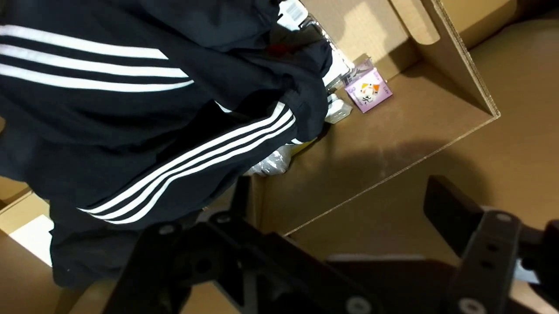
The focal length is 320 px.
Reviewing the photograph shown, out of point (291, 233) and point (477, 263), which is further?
point (291, 233)

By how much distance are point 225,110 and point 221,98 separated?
0.96 inches

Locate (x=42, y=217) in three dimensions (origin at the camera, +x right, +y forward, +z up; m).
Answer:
(-0.515, 0.691, -0.130)

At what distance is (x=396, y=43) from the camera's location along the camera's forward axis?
22.75 inches

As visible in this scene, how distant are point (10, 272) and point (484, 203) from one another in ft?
2.958

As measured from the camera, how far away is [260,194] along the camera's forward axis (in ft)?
2.023

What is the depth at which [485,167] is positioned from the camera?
1.387 feet

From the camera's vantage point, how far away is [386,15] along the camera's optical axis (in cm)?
55.4

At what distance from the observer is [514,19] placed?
648mm

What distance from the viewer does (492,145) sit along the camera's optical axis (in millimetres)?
442

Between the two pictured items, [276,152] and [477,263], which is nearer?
[477,263]

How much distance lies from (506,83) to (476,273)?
22.05 inches

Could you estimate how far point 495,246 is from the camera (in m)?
0.093

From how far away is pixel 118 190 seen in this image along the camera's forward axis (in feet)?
1.247

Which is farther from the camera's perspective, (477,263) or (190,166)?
(190,166)

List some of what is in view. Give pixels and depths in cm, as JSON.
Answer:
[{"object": "box", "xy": [375, 134], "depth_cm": 52.3}, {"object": "trousers", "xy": [109, 114], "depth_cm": 35.5}, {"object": "purple packet", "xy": [369, 93], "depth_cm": 56.6}]

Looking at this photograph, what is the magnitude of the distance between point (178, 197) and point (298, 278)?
0.362 meters

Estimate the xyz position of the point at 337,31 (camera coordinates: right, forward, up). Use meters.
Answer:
(0.099, 0.567, 0.224)
